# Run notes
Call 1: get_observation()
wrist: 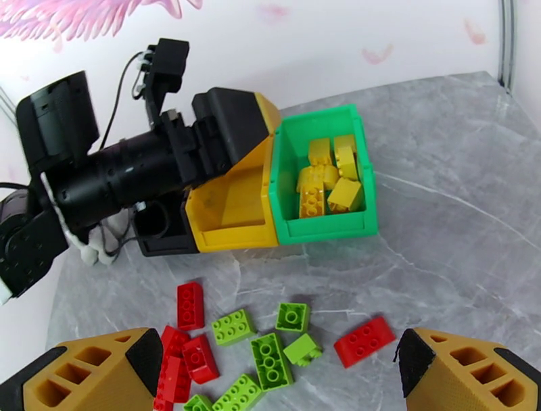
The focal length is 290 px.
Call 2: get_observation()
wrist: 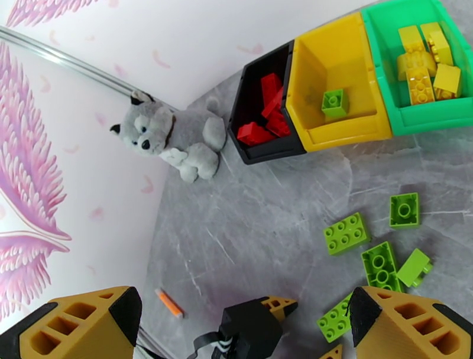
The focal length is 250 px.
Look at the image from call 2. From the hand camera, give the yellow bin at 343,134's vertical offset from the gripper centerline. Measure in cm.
0.7 cm up
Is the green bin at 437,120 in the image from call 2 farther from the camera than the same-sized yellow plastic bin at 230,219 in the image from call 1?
no
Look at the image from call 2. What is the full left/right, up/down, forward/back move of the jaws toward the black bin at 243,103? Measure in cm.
0.3 cm left; 1.3 cm up; 36.2 cm forward
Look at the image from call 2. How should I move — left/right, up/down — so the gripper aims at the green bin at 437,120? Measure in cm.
19.3 cm right; 5.4 cm up
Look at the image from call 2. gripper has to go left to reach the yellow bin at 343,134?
no
